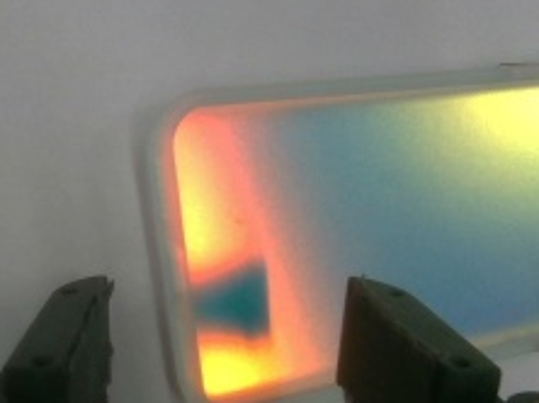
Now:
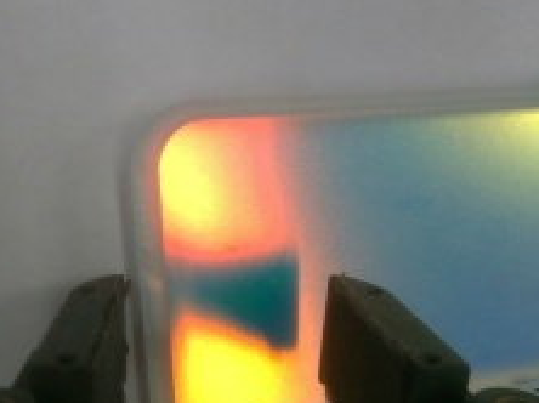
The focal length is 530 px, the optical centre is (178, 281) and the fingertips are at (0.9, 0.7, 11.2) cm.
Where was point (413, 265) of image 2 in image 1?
[400, 233]
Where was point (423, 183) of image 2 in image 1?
[403, 158]
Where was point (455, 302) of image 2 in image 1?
[441, 267]
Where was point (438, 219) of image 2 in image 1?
[419, 191]
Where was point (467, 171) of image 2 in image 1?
[440, 146]
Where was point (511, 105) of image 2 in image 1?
[473, 85]
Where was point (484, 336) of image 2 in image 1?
[471, 300]
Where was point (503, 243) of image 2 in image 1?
[479, 211]
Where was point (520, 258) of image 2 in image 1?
[496, 224]
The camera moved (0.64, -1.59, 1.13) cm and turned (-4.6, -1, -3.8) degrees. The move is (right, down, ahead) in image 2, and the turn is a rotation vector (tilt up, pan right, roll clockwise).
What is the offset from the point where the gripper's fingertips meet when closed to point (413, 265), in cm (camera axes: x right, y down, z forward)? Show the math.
In image 1: (400, 233)
Lens distortion: small
With the camera's turn undone = (400, 233) rotated by (4.6, 1, 3.8) degrees = (417, 205)
Shift in y = 205 - 265 = -60 px
Pixels from centre = 205 - 281 = -76 px
Depth = (focal length * move down - pixels from centre * move ahead) / shift = (530 * (-1.59) - (-76) * 1.13) / (-60) = (-842.7 - (-85.88)) / (-60) = -756.82 / (-60) = 12.6 cm
Right of the camera = (x - centre x) * depth / focal length = (413 - 178) * 12.6 / 530 = 5.6 cm
Down from the camera = (y - centre y) * depth / focal length = (265 - 281) * 12.6 / 530 = -0.4 cm
Offset = (right, down, depth) - fingertips = (5.6, -0.4, 12.6) - (0.9, 0.7, 11.2) = (4.7, -1.1, 1.4) cm
Between the fingers? no
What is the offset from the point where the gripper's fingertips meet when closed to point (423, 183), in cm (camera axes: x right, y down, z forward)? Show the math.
In image 1: (403, 158)
Lens distortion: small
With the camera's turn undone = (403, 158) rotated by (4.6, 1, 3.8) degrees = (428, 127)
Shift in y = 127 - 183 = -56 px
Pixels from centre = 127 - 281 = -154 px
Depth = (focal length * move down - pixels from centre * move ahead) / shift = (530 * (-1.59) - (-154) * 1.13) / (-56) = (-842.7 - (-174.02)) / (-56) = -668.68 / (-56) = 11.9 cm
Right of the camera = (x - centre x) * depth / focal length = (423 - 178) * 11.9 / 530 = 5.5 cm
Down from the camera = (y - centre y) * depth / focal length = (183 - 281) * 11.9 / 530 = -2.2 cm
Offset = (right, down, depth) - fingertips = (5.5, -2.2, 11.9) - (0.9, 0.7, 11.2) = (4.6, -2.9, 0.7) cm
Between the fingers? no
